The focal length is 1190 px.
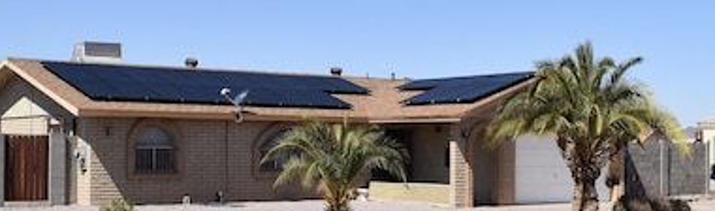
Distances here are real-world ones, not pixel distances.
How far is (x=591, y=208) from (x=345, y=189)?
25.7 feet

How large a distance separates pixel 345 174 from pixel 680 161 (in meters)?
20.5

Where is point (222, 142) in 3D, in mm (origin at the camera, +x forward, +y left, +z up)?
(31731, 3586, -978)

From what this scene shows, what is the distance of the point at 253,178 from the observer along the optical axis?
32.4 m

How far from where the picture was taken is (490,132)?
95.4 ft

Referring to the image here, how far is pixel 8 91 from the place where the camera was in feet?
111

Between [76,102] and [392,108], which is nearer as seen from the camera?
[76,102]

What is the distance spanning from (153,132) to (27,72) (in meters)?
3.82

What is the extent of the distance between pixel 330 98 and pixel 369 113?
1374mm

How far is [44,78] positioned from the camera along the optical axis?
30609mm

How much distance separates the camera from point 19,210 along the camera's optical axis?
27814 mm

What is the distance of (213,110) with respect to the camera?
102ft

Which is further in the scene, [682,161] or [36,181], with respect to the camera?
[682,161]

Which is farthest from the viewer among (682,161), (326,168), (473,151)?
(682,161)

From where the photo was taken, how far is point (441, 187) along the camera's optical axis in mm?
31847

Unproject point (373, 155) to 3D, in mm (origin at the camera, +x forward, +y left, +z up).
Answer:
(21928, -291, -914)

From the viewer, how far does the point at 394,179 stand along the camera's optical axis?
35.1 meters

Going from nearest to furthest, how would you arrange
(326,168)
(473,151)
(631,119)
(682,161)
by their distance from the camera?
1. (326,168)
2. (631,119)
3. (473,151)
4. (682,161)

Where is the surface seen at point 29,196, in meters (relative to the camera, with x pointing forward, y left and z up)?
(29.12, 8.09, -2.25)

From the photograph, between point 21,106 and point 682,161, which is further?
point 682,161

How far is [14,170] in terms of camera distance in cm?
2892

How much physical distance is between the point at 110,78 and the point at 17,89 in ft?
10.8

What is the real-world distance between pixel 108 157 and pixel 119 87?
218 centimetres
